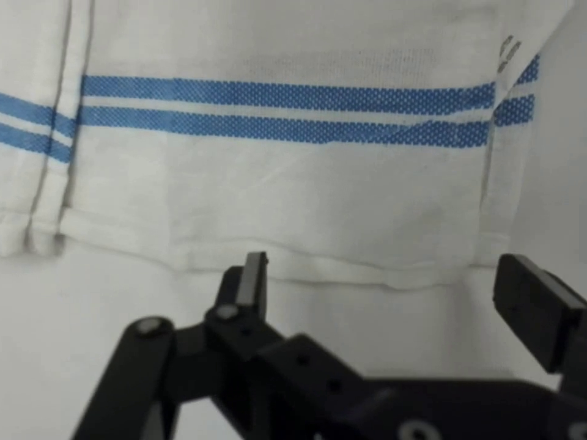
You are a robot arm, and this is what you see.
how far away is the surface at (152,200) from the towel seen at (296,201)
approximately 7.5 centimetres
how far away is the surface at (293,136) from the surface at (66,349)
approximately 20.0 centimetres
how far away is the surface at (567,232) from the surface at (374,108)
approximately 9.0 centimetres
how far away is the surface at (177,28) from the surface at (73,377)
approximately 21.9 centimetres
